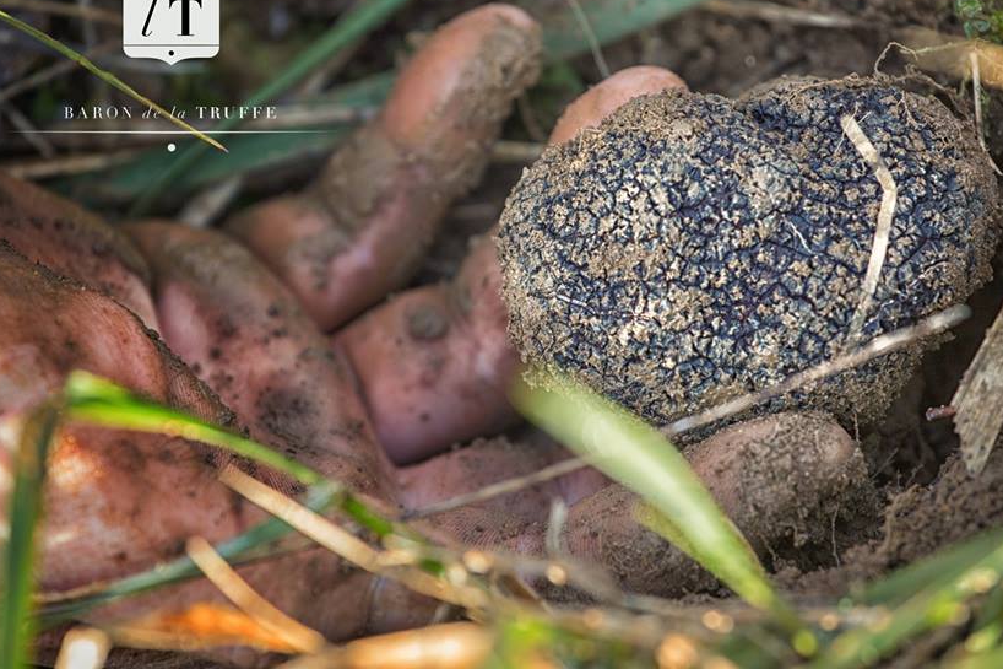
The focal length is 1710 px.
(1) I'd like the distance from the camera to the dirt-covered truffle at column 741, row 243. Measure in centimeters.
Solution: 21.3 cm.
(2) What would a ruler say the dirt-covered truffle at column 741, row 243 is, lengthwise? Measure in centimeters.
Solution: 6.3 cm.
